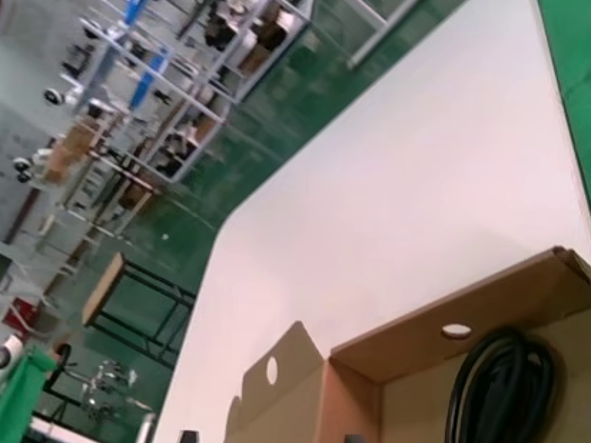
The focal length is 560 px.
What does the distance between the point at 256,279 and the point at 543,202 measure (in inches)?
15.33

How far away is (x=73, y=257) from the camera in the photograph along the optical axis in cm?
479.8

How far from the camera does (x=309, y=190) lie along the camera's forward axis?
72.0 centimetres

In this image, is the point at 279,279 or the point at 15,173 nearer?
the point at 279,279

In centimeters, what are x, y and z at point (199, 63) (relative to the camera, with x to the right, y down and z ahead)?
(-62.7, -102.5, 367.7)

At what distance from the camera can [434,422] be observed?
36.0 centimetres

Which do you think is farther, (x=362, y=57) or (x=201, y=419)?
(x=362, y=57)

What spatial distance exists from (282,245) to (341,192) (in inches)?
4.18

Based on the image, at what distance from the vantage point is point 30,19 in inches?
162.16

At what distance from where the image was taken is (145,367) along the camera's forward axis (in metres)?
3.278

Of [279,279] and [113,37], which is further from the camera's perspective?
[113,37]

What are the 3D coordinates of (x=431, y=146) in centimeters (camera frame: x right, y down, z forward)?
(12.6, -7.0, 54.5)

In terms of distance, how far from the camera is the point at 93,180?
13.813 ft

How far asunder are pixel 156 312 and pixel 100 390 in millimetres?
692

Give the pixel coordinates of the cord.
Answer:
[498,405]

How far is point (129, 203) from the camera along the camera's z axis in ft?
14.210

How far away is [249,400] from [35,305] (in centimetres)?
526.9

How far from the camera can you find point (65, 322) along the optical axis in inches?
189.62
